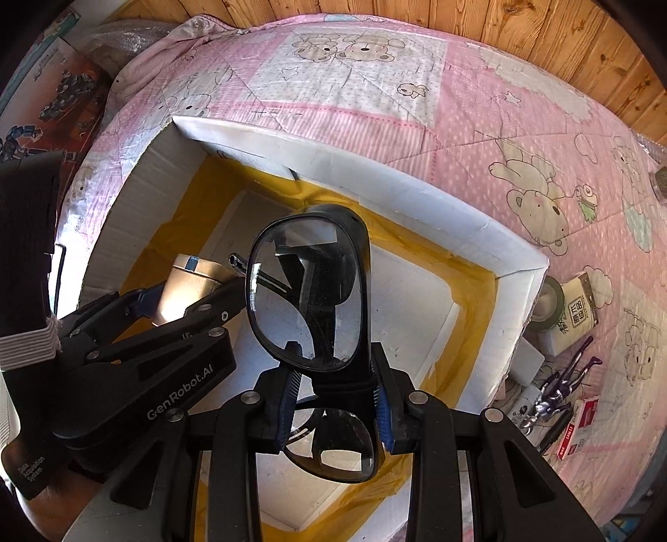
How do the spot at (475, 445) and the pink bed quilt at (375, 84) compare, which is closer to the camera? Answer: the spot at (475, 445)
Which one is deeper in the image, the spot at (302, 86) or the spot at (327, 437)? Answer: the spot at (302, 86)
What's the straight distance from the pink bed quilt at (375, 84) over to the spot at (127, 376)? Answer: 33.4 centimetres
